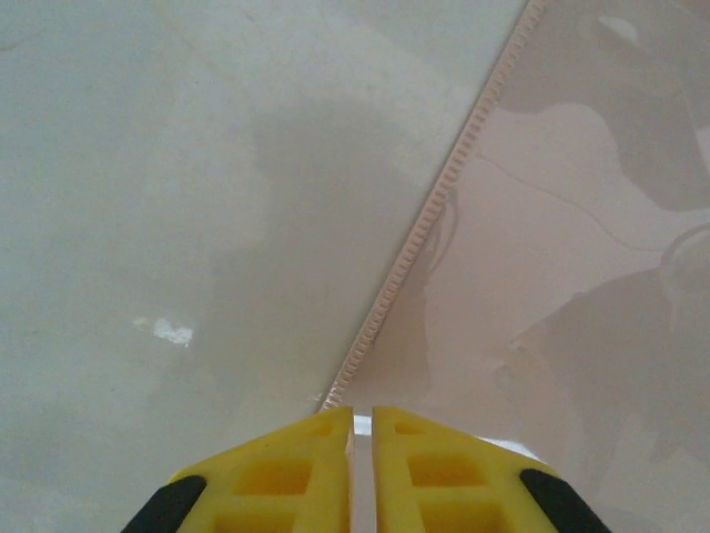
nearer the camera? the small white scuff at column 169, row 330 or the spot at pixel column 245, row 486 the spot at pixel column 245, row 486
Estimate the real-world distance between the small white scuff at column 169, row 330 and the spot at pixel column 612, row 350. (in mm) 112 millimeters
Let me check the distance from the spot at pixel column 332, row 337 to the spot at pixel column 154, row 484. (in mm) 61 millimeters
Say how far the spot at pixel column 618, row 67 is from the spot at pixel column 245, row 486. (in mm) 112 millimeters
How far away does the spot at pixel column 365, row 441 sit from the point where this was shot, in mm? 113 millimeters
Along the viewing direction, how far away is the spot at pixel column 154, row 484, in mm? 112 millimeters
Looking at this photo, what's the depth of the spot at pixel column 612, row 350, in mm? 113 millimeters
From where this photo was taken, how far away is the spot at pixel column 332, row 337, in mm? 106 millimeters
